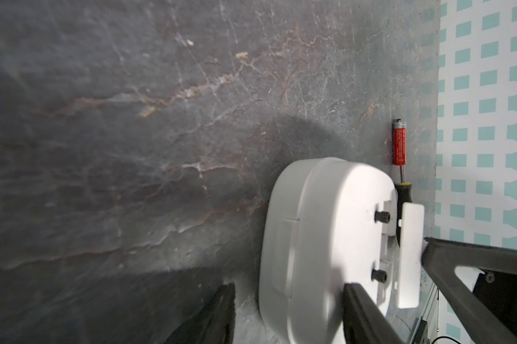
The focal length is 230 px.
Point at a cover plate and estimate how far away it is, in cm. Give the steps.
Pixel: (410, 254)
Edge pixels: (408, 308), (412, 203)
Apparent size = √((412 − 408)² + (308 − 203)²) = 105 px
Physical size ≈ 6.5 cm
Distance = focal length × physical size / apparent size = 230 × 6.5 / 105 = 14.2 cm
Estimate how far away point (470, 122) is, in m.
0.545
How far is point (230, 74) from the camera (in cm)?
9.7
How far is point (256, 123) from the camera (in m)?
0.109
